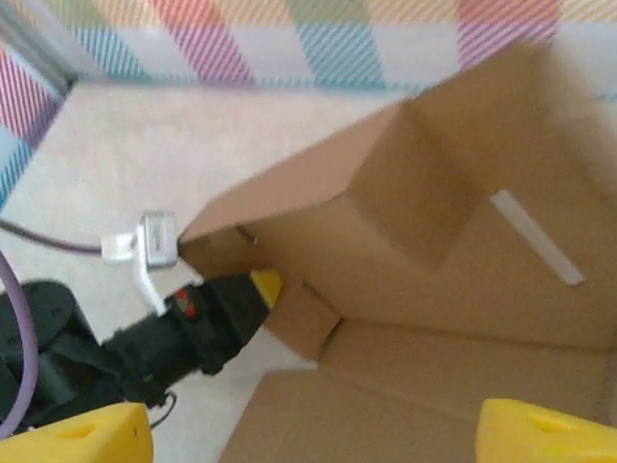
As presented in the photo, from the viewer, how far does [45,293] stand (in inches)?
12.30

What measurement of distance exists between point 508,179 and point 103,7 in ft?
2.015

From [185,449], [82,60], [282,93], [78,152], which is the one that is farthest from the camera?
[82,60]

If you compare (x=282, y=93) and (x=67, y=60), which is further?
(x=67, y=60)

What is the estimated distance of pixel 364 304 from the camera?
37.9 centimetres

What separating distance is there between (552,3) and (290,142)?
0.945 ft

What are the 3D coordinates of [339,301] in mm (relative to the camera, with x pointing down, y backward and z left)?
(55, -409, -24)

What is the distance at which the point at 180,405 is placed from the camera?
0.482 m

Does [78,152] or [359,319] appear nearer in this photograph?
[359,319]

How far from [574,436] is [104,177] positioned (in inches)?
25.98

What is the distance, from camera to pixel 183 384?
1.612ft

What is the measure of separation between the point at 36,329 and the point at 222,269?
145 millimetres

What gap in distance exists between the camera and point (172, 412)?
1.581ft

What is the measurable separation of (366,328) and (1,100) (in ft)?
2.102

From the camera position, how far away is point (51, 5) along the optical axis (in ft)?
2.171

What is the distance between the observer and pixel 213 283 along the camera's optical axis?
392 mm

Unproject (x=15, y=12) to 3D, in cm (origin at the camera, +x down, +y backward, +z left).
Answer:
(-30.0, -69.9, 40.2)

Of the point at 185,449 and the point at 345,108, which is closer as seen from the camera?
the point at 185,449

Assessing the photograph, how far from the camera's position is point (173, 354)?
371 mm

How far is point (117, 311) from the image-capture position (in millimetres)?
555

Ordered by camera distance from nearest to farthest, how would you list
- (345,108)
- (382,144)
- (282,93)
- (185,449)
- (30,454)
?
(30,454) → (382,144) → (185,449) → (345,108) → (282,93)

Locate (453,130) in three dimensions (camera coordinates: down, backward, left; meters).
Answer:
(-0.035, -0.180, -0.050)

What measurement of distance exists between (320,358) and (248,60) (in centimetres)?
38.8
